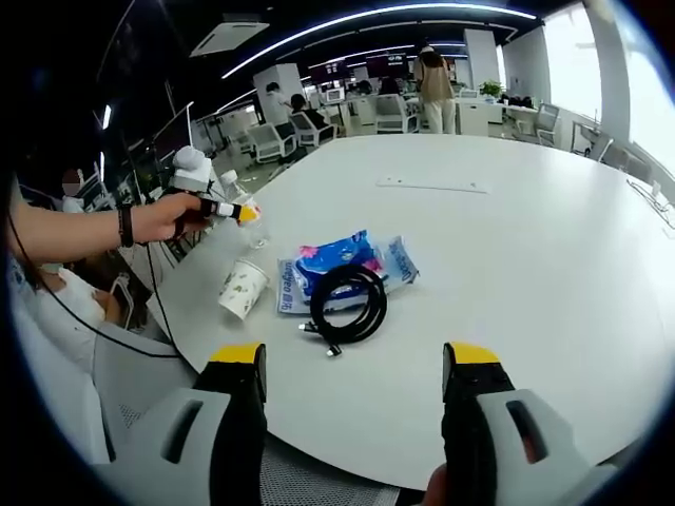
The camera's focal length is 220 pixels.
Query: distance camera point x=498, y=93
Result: About 214.2 centimeters.
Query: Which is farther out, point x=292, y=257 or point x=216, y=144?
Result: Point x=216, y=144.
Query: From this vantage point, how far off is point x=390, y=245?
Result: About 35.7 centimeters.
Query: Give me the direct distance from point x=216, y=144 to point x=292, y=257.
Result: About 579.1 centimeters.
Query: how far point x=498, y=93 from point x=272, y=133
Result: About 340.4 centimeters.
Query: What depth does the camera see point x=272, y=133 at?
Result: About 271.3 centimeters.
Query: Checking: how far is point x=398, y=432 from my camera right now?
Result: About 15.8 centimeters.
